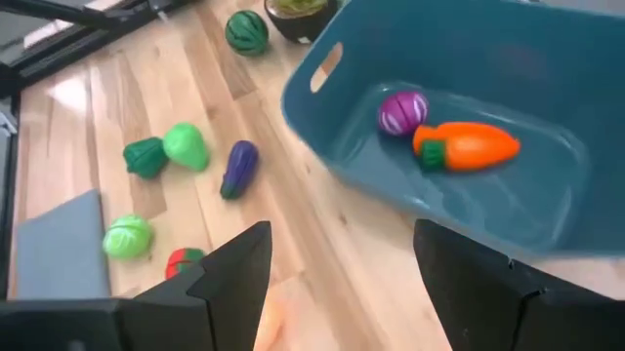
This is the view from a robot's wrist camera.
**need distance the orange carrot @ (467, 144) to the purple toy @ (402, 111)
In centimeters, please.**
7.2

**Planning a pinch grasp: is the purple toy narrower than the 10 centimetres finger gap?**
yes

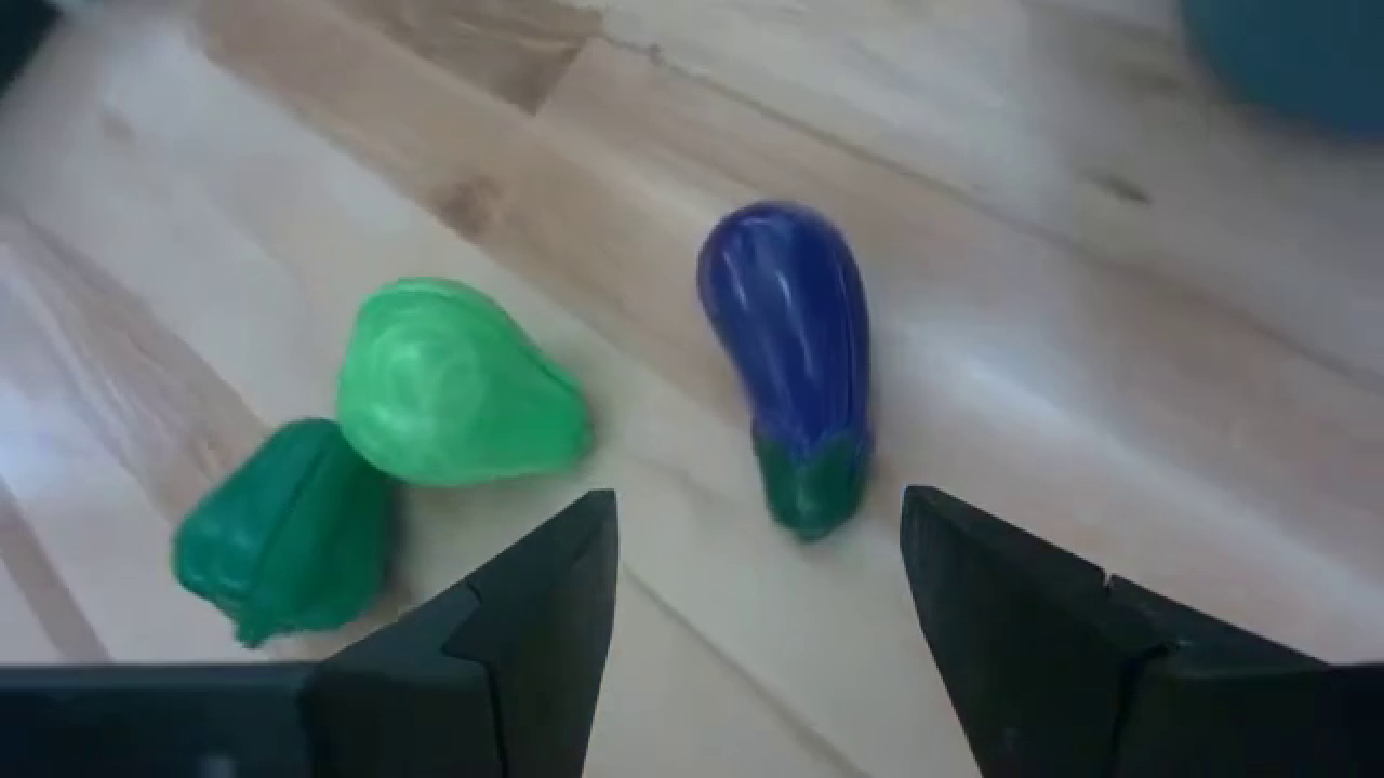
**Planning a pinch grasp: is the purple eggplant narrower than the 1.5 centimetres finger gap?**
no

